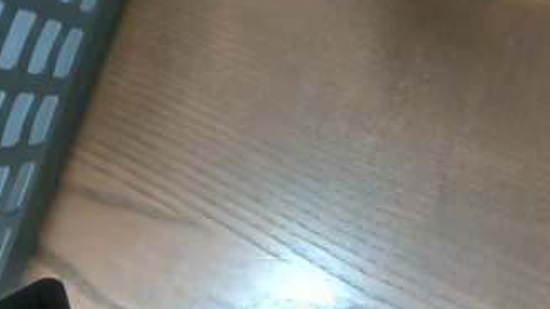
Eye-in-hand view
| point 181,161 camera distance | 32.3cm. |
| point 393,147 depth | 29.6cm. |
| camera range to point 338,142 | 30.2cm. |
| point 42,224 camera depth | 33.8cm. |
